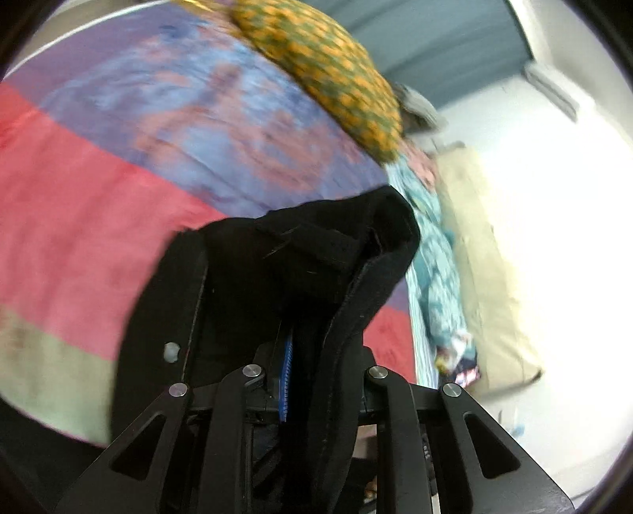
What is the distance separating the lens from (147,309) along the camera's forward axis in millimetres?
201

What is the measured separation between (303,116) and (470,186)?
119.2 cm

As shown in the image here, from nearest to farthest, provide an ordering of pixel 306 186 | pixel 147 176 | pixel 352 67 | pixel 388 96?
pixel 147 176, pixel 306 186, pixel 352 67, pixel 388 96

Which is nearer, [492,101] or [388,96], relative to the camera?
[388,96]

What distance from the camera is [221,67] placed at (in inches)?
17.00

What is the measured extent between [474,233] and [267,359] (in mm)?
1404

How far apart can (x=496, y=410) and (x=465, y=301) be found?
583 mm

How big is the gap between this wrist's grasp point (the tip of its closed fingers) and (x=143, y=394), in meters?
0.171

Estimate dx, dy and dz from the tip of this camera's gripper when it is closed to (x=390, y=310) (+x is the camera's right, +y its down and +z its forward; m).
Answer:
(0.213, 0.104, 0.505)

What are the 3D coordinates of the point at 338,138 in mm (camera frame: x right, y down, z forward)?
(89, -432, 784)

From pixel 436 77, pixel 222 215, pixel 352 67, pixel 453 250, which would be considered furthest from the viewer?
pixel 436 77

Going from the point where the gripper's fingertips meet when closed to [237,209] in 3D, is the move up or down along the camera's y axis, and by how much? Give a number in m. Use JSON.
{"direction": "up", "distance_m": 0.113}

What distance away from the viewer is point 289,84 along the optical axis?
65.9cm

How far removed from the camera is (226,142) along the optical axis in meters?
0.383

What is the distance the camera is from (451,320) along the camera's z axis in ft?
2.547

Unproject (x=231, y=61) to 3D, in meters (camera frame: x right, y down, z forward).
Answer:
(-0.222, -0.544, 0.471)

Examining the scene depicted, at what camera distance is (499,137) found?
4.374 feet

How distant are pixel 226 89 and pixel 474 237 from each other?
131.5 cm

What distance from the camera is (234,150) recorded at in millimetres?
395

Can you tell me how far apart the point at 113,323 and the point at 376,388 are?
9.77 inches

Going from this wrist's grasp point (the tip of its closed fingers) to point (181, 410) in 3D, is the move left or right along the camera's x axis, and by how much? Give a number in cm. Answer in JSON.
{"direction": "left", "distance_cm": 3.7}

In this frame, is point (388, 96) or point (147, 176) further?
point (388, 96)

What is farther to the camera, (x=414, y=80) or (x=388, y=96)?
(x=414, y=80)

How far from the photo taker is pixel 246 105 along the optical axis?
0.459 metres

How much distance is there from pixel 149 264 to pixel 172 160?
0.164 m

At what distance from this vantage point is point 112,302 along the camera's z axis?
18.4 centimetres

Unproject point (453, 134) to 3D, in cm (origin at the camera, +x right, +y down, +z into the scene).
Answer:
(126.1, -112.5, 170.2)
